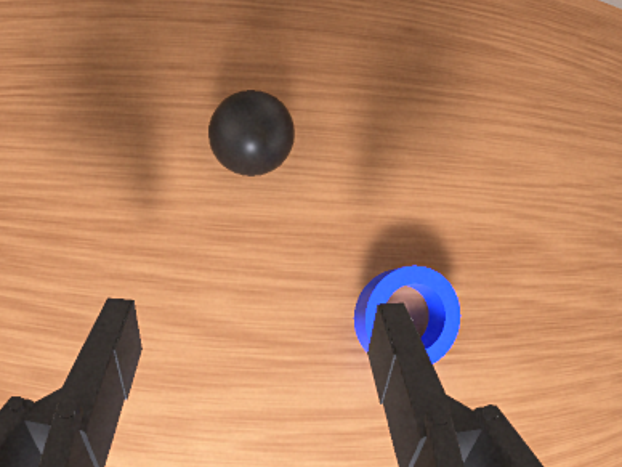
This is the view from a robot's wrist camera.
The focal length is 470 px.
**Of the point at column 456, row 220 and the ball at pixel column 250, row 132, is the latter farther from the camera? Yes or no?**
no

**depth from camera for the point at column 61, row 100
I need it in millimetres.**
213 millimetres

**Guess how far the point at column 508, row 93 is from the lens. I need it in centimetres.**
26 centimetres

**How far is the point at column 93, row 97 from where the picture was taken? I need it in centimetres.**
22 centimetres

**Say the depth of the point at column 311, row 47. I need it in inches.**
10 inches

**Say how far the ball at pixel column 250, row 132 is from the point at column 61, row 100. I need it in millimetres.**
112 millimetres

